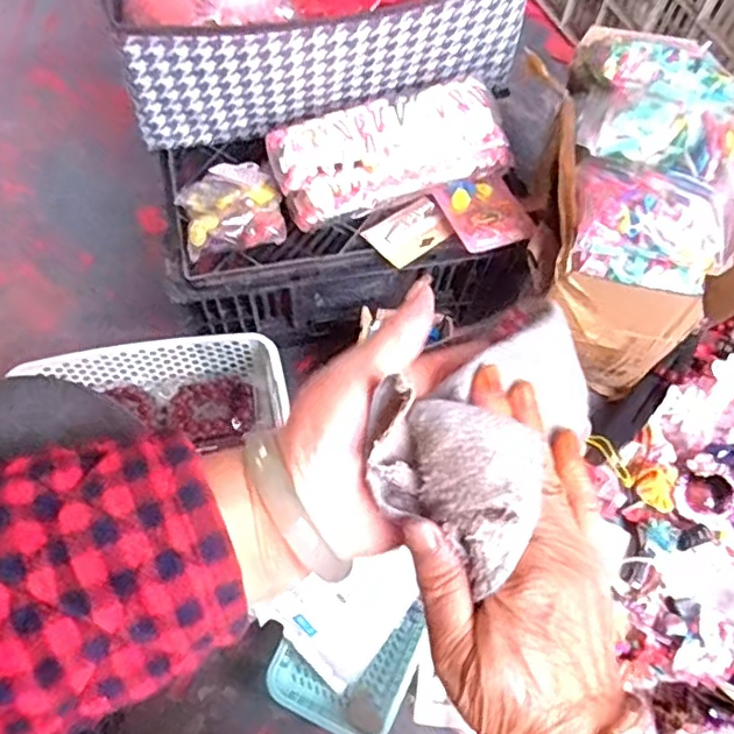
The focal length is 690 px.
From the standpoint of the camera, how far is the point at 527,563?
271 millimetres

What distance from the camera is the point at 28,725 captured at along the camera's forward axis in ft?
0.83

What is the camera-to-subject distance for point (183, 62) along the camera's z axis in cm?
61.4

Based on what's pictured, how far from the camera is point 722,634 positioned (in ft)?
2.39

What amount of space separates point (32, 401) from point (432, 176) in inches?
18.18

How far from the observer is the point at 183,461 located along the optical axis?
276 mm

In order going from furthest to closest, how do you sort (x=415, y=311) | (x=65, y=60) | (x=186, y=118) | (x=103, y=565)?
(x=65, y=60), (x=186, y=118), (x=415, y=311), (x=103, y=565)

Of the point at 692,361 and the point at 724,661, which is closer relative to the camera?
the point at 724,661

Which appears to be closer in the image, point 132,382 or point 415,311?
point 415,311

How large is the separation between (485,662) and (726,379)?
0.71m

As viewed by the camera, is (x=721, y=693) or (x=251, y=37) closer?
(x=251, y=37)

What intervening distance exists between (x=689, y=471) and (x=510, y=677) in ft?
2.06

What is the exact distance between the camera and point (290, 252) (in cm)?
71.7

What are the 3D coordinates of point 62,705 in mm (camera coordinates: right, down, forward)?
(-113, 125, 256)

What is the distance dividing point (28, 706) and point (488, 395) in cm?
21.2

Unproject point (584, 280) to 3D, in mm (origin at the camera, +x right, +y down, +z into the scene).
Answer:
(200, -80, 637)

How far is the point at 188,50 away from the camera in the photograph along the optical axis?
23.65 inches

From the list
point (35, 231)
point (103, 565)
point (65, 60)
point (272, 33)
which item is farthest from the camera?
point (65, 60)

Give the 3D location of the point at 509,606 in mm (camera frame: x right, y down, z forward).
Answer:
(54, 91, 264)

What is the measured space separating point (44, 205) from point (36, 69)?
265 mm

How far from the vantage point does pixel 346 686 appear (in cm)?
71.3

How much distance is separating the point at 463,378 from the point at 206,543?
0.13 m

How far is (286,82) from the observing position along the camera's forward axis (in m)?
0.66
